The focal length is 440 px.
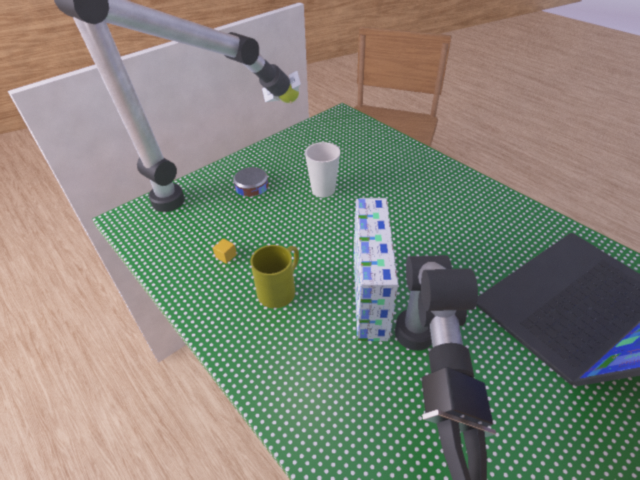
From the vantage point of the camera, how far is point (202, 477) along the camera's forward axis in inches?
58.38

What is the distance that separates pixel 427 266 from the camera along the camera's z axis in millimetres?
643

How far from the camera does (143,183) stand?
1.314 meters

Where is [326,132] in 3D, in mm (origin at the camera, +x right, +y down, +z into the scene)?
(19, -316, 1299)

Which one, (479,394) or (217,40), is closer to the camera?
(479,394)

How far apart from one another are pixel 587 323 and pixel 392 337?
352 millimetres

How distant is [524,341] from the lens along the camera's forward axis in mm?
775

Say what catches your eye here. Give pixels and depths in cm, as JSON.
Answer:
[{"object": "mug", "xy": [275, 284], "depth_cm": 80.2}, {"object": "can", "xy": [251, 181], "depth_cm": 108.2}]

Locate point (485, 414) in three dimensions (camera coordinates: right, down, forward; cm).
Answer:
(21.1, 22.2, 56.2)

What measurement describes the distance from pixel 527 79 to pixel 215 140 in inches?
118.77

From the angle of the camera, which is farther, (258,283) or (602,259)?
(602,259)

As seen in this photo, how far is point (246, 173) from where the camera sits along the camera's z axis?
110.6 cm

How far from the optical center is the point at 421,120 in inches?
86.50

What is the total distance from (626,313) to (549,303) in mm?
133

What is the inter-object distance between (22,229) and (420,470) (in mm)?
2500

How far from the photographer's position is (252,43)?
3.362ft

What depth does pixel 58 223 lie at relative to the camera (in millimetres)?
2410

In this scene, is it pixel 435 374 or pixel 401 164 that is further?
pixel 401 164
